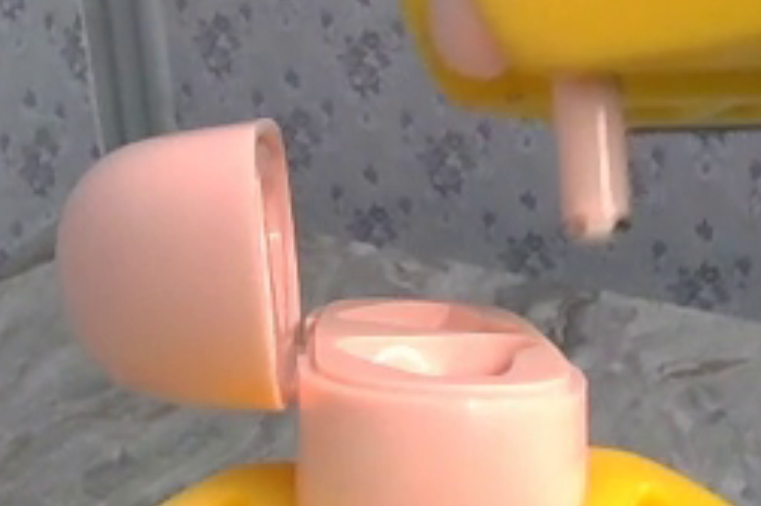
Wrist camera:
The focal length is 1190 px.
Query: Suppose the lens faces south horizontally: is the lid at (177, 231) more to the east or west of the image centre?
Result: east
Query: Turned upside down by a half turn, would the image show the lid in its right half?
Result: yes
